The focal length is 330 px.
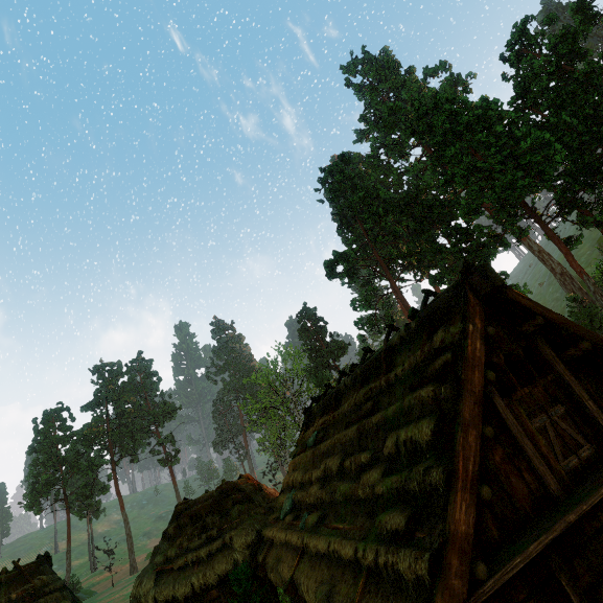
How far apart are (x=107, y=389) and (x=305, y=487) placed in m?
64.0

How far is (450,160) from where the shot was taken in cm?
3176

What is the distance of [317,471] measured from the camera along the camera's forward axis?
10.7 m

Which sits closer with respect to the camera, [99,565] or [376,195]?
[376,195]

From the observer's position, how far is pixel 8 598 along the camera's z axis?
16288mm

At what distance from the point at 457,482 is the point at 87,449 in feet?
227

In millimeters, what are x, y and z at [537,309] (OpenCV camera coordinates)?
(4984, 157, 7163)

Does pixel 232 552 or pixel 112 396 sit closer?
pixel 232 552

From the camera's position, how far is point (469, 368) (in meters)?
5.90

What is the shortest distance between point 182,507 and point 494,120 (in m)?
37.3

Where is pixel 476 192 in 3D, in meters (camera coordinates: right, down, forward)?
(15.95, -10.02, 30.52)

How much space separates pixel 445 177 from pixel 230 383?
65.2 m

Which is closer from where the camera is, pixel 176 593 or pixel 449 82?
pixel 176 593

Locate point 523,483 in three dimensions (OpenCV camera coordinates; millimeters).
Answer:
(3640, 2973, 5684)

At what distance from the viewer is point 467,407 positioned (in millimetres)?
5488

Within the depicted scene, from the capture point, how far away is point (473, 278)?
7043mm

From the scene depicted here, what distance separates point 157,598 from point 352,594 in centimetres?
1295

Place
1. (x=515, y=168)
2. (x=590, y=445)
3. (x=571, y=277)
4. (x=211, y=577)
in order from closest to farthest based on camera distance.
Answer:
(x=590, y=445) < (x=211, y=577) < (x=515, y=168) < (x=571, y=277)

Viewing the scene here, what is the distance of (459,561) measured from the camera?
14.1ft

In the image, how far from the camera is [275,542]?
40.0 ft

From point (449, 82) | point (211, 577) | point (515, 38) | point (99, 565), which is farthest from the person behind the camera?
point (99, 565)

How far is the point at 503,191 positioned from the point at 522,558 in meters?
32.1

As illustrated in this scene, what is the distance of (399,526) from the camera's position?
5.19 metres
